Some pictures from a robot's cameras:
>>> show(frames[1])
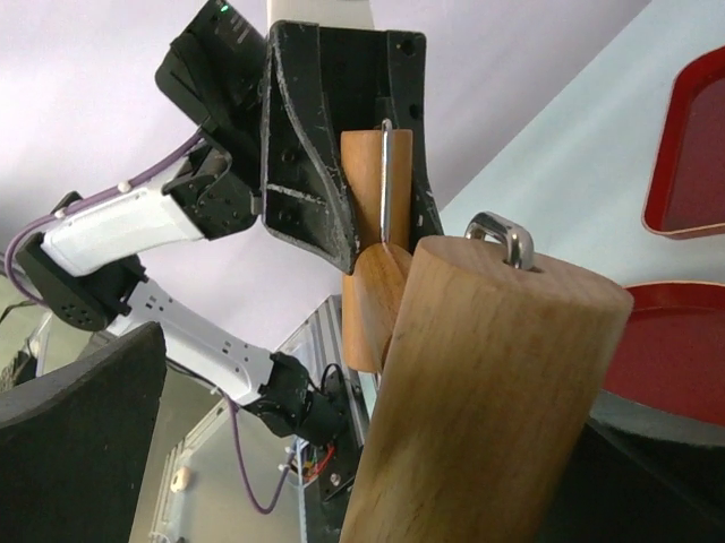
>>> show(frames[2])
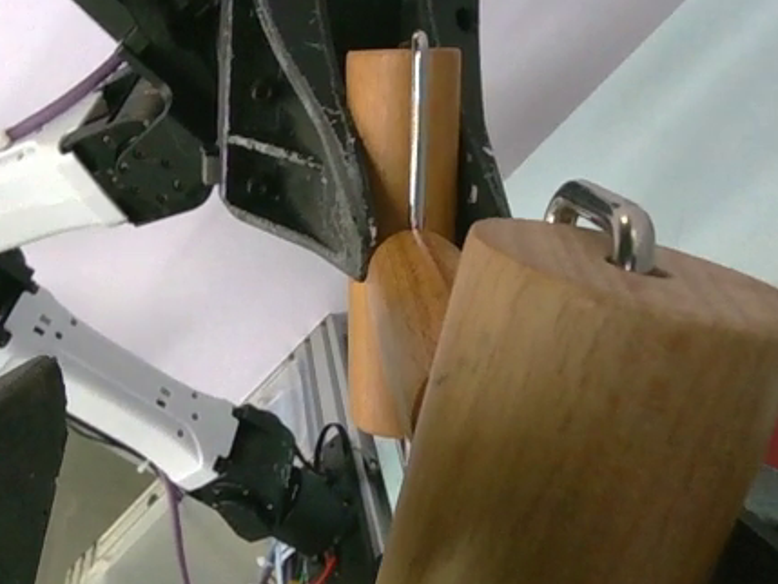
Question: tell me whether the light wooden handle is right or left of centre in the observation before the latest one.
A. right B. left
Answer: A. right

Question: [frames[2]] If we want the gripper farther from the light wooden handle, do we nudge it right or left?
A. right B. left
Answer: B. left

